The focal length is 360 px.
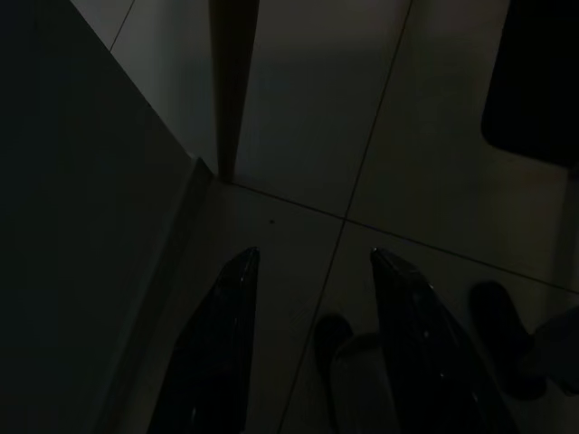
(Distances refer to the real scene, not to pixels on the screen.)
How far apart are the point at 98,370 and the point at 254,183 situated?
15.66 inches

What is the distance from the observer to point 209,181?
691mm

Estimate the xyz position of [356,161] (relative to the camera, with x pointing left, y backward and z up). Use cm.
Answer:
(-13.0, -70.4, 10.5)

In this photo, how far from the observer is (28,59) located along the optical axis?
0.259 metres

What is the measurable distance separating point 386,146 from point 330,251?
237mm

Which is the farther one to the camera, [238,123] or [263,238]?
[263,238]

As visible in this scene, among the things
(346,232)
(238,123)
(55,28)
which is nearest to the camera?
(55,28)

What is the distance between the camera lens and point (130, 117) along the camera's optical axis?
15.85 inches

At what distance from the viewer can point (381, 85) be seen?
739 millimetres

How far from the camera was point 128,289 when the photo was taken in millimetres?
528

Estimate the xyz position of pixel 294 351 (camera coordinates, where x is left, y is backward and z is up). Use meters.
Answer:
(-0.008, -0.634, -0.239)

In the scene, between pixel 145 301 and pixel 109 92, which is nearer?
pixel 109 92

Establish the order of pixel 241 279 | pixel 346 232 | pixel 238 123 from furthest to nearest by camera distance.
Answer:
pixel 346 232, pixel 238 123, pixel 241 279

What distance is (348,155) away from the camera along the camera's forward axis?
70.7 cm

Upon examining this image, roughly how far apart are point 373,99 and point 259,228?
348 mm

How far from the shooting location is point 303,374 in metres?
0.626

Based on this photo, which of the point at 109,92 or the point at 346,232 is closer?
the point at 109,92

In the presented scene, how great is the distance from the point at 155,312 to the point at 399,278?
616mm

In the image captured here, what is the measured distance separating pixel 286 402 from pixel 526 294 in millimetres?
469

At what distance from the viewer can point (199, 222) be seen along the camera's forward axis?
68.3 cm

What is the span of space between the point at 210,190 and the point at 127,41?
39.5cm

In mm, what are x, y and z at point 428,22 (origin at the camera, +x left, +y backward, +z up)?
(-296, -769, 414)

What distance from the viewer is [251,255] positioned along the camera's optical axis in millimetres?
100
